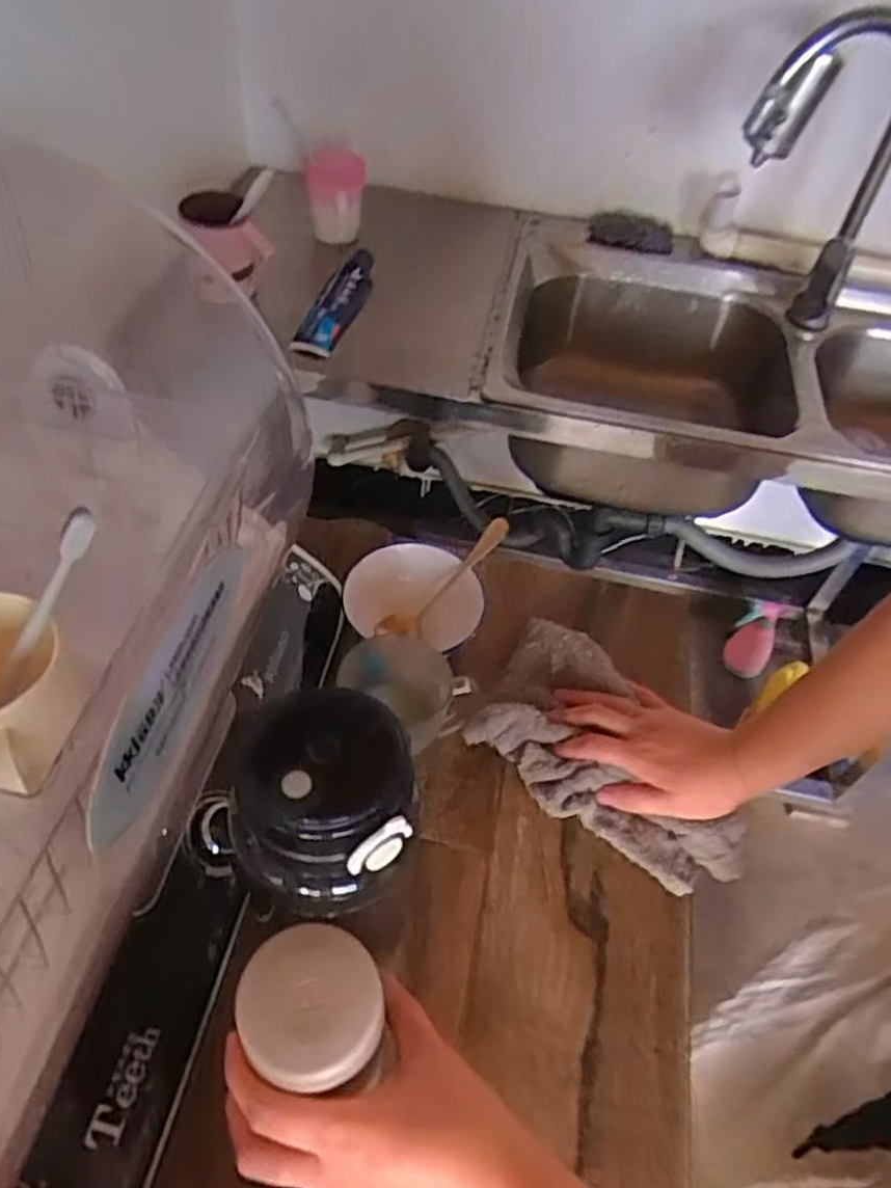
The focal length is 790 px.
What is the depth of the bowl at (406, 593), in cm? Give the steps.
Edge pixels: (342, 597), (485, 597)
Real span ~ 12.6 cm
Span in the image = 485 - 342 = 143 px
Distance = focal length * real span / span in the image = 790 * 12.6 / 143 = 69.6 cm
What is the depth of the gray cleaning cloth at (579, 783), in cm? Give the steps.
Edge pixels: (504, 670), (740, 876)
Real span ~ 25.0 cm
Span in the image = sqrt((740 - 504)**2 + (876 - 670)**2) = 313 px
Distance = focal length * real span / span in the image = 790 * 25.0 / 313 = 63.1 cm
